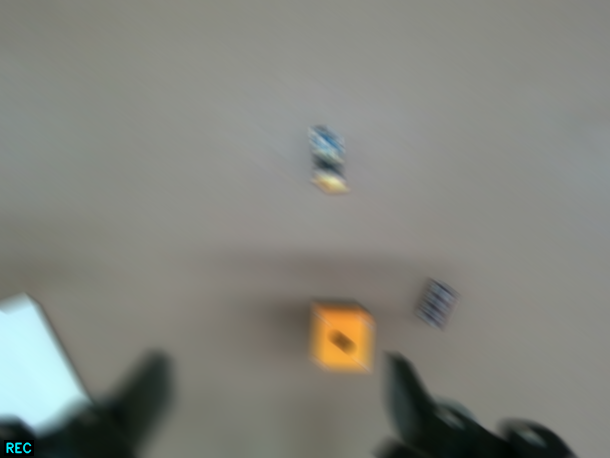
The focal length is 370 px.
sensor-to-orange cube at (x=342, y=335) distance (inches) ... 20.8
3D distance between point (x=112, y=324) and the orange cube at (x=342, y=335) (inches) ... 14.4
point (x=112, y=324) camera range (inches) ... 23.1
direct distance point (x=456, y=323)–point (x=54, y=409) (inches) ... 24.3
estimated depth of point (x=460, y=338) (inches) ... 22.9
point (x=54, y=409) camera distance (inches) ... 20.9
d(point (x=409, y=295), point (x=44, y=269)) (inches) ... 22.7
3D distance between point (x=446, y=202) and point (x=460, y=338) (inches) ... 8.5
